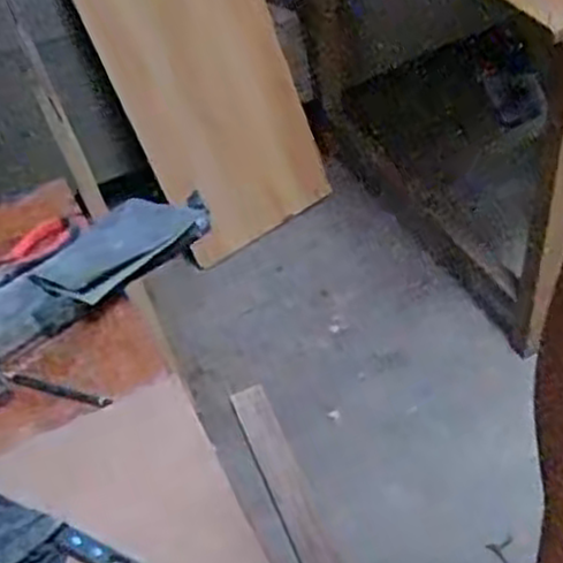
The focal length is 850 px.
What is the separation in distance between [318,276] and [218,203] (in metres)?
0.403

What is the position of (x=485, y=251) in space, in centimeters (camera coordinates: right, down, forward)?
(44.3, -6.4, 180.8)

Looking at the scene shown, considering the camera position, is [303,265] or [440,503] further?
[303,265]

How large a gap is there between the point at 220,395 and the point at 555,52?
40.26 inches

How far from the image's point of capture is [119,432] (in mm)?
762

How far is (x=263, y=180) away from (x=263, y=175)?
13 mm

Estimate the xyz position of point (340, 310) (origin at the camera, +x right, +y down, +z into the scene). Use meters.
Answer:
(0.117, 0.057, 1.682)

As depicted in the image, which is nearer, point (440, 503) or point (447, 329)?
point (440, 503)

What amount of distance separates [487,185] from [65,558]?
1330 mm

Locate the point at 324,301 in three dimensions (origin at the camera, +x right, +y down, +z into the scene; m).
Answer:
(0.085, 0.038, 1.680)

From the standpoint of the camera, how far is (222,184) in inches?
78.13

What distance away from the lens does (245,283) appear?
1.667 metres

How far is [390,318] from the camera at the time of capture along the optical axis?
1.702 m

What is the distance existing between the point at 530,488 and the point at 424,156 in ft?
2.255

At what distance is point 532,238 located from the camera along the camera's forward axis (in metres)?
1.440

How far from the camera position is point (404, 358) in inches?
65.92

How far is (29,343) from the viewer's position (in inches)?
32.38

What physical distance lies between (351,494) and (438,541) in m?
0.173

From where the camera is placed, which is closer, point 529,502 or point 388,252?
point 529,502

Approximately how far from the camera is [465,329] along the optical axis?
1.723 meters

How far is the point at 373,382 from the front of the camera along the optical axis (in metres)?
1.651
